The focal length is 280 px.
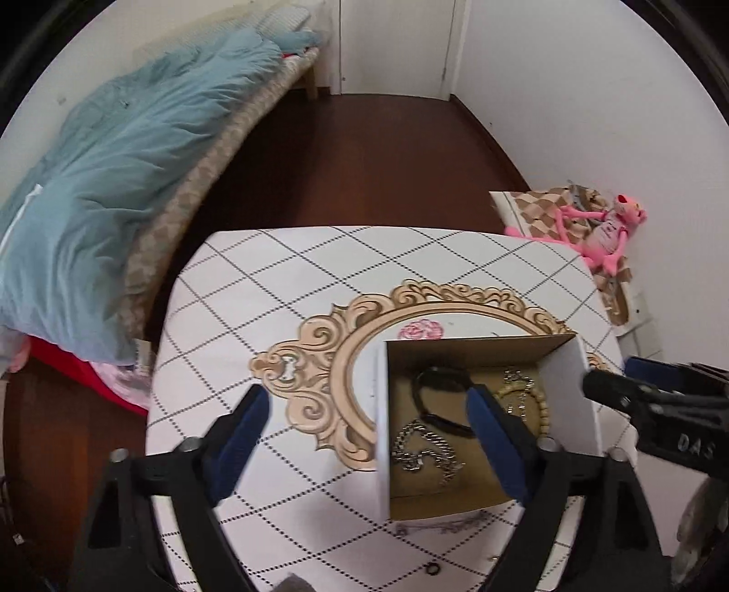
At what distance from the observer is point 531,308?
0.284 metres

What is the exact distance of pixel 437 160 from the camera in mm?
1199

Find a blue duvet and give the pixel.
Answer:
[114,182]

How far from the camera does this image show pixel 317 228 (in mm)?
329

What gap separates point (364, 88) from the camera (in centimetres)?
164.4

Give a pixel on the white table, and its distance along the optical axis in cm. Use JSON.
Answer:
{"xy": [283, 291], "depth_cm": 28.4}

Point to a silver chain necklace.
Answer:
[426,448]

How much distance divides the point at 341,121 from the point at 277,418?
5.519 feet

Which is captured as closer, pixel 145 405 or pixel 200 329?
pixel 200 329

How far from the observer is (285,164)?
3.733 ft

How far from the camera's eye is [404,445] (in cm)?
21.1

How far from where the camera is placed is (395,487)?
195 millimetres

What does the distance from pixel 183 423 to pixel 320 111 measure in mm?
1901

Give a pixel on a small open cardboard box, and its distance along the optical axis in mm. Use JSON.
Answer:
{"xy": [567, 396], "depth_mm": 194}

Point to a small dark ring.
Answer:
(432,569)

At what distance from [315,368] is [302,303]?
2.72 inches

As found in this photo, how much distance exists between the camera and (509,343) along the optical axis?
197 mm

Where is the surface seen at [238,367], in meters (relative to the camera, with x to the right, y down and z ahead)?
(-0.122, 0.055, 0.242)

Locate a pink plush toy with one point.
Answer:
[602,230]

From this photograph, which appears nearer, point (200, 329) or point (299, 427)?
point (299, 427)

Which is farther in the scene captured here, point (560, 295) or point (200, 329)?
point (560, 295)

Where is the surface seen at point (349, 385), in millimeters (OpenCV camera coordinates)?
(-15, 67, 239)

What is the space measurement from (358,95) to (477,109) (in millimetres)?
907
